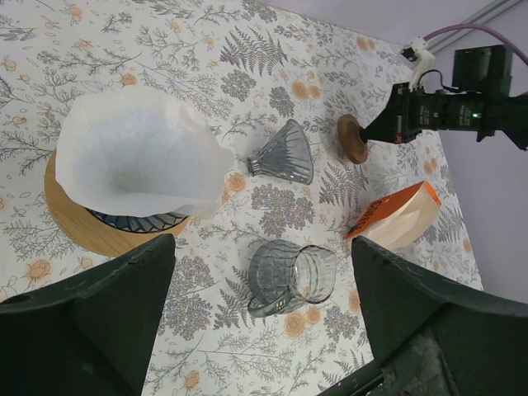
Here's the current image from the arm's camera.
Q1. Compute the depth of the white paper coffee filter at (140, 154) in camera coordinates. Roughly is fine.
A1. Depth: 249 millimetres.

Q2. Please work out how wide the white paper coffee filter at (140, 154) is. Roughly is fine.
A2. Somewhere near 113 millimetres.

